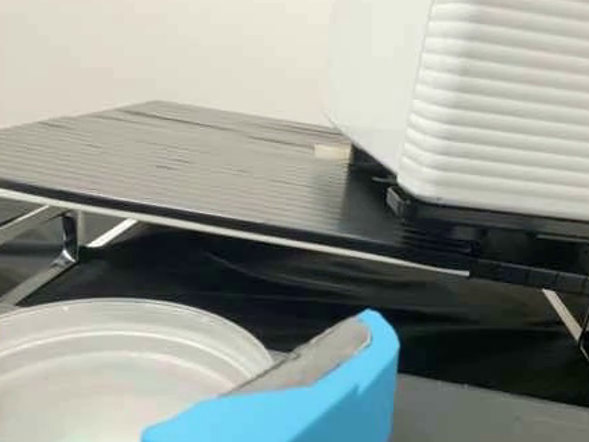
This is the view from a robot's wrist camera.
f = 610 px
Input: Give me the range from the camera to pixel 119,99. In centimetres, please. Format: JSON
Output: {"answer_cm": 114.7}
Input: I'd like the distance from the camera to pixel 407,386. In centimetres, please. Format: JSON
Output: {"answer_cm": 19.9}
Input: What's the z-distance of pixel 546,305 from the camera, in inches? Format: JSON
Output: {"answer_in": 33.3}
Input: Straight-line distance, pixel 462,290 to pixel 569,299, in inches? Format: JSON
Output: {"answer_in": 5.5}
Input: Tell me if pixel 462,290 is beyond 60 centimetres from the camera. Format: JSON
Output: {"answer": true}
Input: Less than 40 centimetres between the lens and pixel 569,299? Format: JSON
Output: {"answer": false}
